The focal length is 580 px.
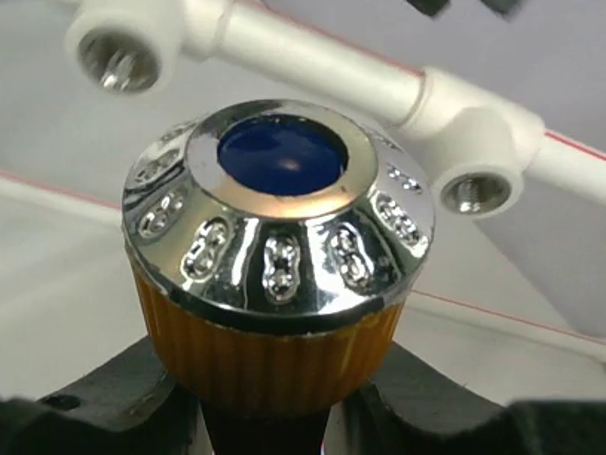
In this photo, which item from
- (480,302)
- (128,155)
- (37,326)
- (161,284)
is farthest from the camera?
(480,302)

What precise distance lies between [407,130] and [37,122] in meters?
0.515

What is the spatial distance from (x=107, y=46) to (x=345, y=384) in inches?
6.44

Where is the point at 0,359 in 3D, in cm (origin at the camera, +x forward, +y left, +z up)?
(48.1, 25.0, -10.9)

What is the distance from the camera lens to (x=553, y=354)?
32.35 inches

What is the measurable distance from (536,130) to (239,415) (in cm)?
23.8

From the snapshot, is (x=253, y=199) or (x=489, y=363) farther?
(x=489, y=363)

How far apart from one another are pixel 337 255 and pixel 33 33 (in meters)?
0.772

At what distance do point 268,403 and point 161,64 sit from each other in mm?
155

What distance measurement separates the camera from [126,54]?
0.205 metres

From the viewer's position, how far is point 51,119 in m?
0.654

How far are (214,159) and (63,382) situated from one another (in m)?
0.474

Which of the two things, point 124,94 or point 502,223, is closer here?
point 124,94

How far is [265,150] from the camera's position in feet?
0.276

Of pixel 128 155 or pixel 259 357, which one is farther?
pixel 128 155

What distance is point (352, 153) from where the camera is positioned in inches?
3.25

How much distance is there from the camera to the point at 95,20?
19.3 centimetres

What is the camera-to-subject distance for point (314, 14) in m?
0.985

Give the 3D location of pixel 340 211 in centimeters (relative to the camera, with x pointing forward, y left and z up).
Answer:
(7.5, -0.5, 0.2)

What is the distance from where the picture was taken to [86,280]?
55.4 cm

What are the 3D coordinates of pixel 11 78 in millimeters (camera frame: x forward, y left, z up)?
(663, 334, 171)

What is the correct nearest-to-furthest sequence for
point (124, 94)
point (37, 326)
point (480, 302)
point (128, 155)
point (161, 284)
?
1. point (161, 284)
2. point (124, 94)
3. point (37, 326)
4. point (128, 155)
5. point (480, 302)

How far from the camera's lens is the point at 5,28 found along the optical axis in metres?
0.705
